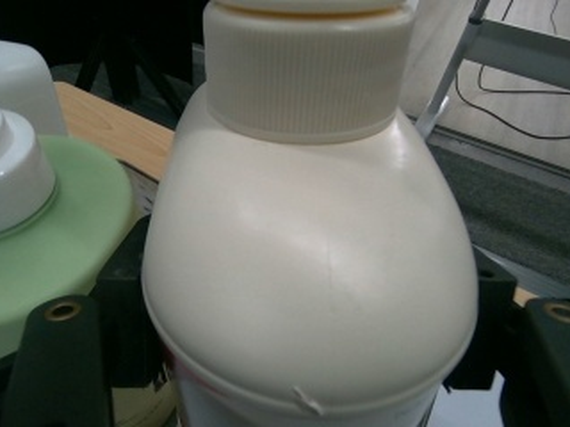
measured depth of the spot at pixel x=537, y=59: 134.4 centimeters.
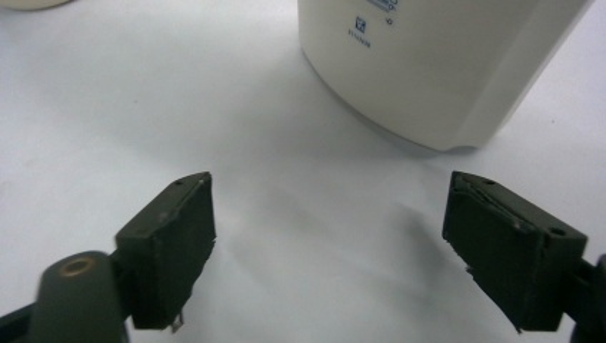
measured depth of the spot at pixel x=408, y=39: 9.2 centimeters.
